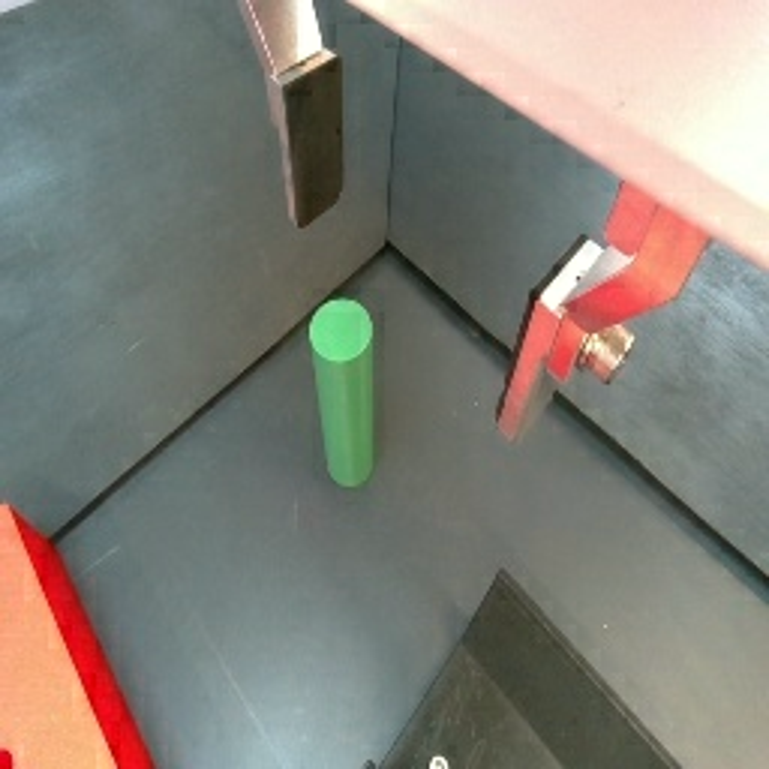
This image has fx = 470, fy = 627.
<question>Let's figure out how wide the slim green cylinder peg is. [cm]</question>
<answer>The estimated width of the slim green cylinder peg is 2.8 centimeters.</answer>
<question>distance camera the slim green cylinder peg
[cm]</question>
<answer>The slim green cylinder peg is at a depth of 24.4 centimeters.</answer>
